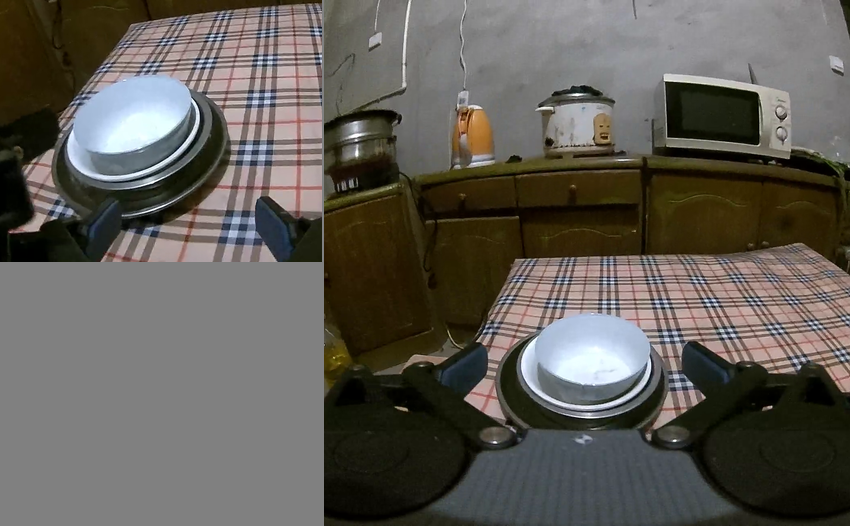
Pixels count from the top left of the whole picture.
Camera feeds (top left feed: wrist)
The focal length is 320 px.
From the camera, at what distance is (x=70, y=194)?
328 mm

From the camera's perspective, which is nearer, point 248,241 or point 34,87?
point 248,241

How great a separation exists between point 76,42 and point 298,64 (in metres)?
0.831

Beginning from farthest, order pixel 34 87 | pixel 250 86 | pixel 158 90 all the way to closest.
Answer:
pixel 34 87 → pixel 250 86 → pixel 158 90

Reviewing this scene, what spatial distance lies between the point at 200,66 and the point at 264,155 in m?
0.225

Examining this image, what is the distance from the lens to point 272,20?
58.0 centimetres

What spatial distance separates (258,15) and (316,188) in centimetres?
44.6

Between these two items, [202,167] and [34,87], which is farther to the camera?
[34,87]

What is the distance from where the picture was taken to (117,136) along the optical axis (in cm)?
33.4

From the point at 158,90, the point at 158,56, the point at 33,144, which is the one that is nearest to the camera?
the point at 33,144

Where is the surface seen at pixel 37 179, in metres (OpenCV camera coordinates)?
(-0.161, 0.062, 0.392)

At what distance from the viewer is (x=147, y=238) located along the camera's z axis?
299 millimetres

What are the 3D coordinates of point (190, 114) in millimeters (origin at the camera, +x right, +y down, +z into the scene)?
(30, -17, 325)

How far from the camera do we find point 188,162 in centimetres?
29.8

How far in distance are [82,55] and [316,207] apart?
1.000 metres

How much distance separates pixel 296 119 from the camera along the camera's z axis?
0.363 meters

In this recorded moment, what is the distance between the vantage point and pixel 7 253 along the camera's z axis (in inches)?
3.01

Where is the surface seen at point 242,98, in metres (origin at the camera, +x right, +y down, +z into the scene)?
(0.109, -0.044, 0.422)

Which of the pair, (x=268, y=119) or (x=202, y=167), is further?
(x=268, y=119)

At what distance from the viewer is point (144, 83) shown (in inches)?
14.32

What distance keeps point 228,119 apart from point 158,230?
0.560 feet

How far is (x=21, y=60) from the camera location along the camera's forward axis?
1.059 meters

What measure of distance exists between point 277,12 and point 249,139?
0.377 m
